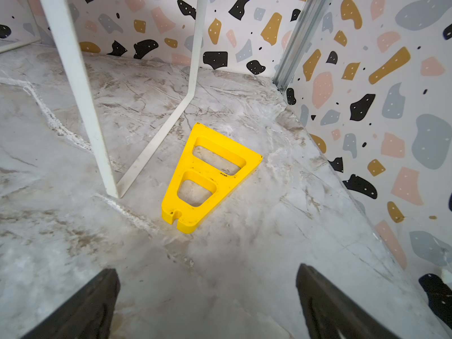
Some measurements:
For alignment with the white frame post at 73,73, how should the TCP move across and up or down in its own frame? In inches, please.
2.7 in to the left, 3.3 in up

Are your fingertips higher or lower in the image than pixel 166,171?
lower

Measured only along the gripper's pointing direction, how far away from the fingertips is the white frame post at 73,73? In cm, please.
about 4.3 cm

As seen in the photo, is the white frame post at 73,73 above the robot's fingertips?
yes

